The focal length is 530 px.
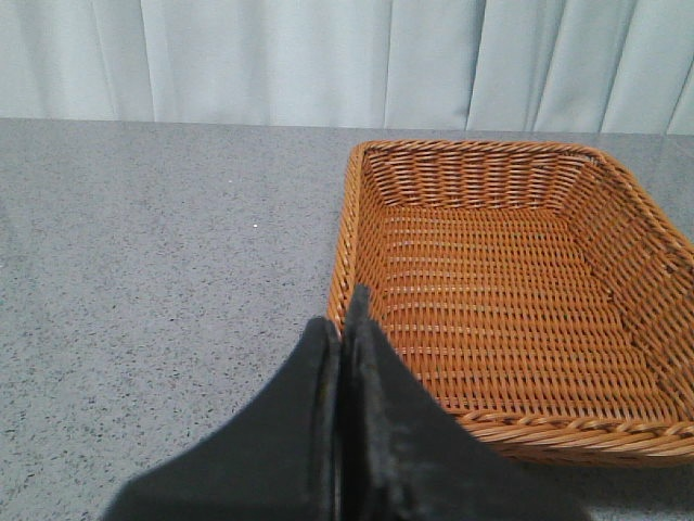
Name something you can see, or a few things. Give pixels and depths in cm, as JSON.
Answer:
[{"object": "brown wicker basket", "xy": [511, 315], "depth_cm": 38.5}]

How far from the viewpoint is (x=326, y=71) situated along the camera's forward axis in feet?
2.289

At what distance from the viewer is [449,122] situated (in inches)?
28.93

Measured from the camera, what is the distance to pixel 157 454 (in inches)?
11.58

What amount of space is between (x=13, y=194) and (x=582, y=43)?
2.251 ft

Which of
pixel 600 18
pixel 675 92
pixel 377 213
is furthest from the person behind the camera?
pixel 675 92

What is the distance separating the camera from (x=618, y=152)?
26.75 inches

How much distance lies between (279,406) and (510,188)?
1.562 ft

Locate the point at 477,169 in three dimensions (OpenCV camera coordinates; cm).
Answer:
(12.5, -6.4, 51.1)

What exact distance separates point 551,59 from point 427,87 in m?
0.161

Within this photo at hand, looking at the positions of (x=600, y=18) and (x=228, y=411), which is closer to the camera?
(x=228, y=411)

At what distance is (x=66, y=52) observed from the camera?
679mm

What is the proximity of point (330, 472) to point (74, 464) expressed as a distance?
0.922 ft

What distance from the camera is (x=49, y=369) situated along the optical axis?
1.131 feet

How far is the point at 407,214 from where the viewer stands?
50.4cm

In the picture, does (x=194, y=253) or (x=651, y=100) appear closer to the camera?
(x=194, y=253)

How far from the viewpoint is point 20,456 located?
291 millimetres

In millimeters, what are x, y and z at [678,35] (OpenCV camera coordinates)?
(415, -252, 672)
